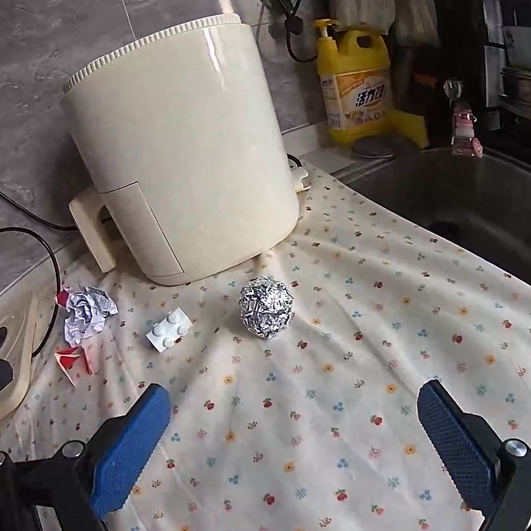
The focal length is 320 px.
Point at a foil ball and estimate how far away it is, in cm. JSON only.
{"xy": [267, 313], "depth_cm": 24.8}
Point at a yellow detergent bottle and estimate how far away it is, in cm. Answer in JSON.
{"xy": [355, 81], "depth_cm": 43.8}
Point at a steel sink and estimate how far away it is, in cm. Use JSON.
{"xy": [486, 209], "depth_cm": 47.8}
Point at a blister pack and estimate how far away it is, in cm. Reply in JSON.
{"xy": [170, 329], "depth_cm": 26.9}
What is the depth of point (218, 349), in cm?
26.0
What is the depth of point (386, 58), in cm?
44.0
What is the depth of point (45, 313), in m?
0.359
